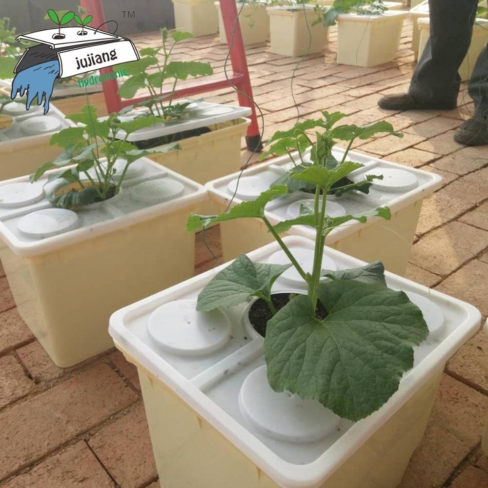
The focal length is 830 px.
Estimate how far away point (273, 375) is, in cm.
89.5
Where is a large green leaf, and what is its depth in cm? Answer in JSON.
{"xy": [345, 347], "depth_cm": 89.8}
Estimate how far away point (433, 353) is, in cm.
99.5
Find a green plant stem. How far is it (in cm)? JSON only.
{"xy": [317, 246], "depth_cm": 99.7}
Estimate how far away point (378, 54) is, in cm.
366.8
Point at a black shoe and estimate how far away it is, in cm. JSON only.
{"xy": [412, 104], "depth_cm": 281.4}
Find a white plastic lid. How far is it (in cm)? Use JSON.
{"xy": [284, 412], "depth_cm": 92.0}
